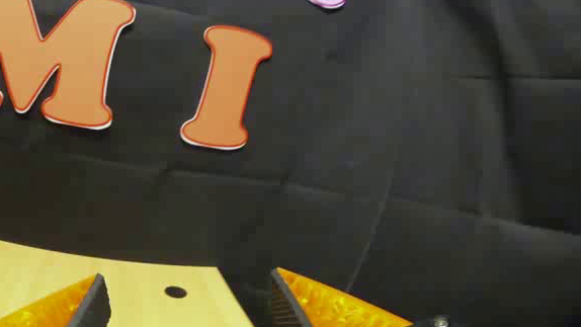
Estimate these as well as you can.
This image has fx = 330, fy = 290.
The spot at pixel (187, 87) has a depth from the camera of 0.625 m.
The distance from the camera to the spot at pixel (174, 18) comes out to 0.574 m.
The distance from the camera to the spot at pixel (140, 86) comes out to 0.577 m.
